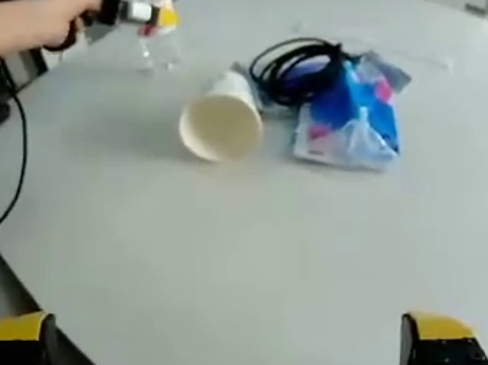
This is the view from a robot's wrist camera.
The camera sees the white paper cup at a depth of 0.269 meters.
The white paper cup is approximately 0.076 meters in width.
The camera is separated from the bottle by 0.422 meters.
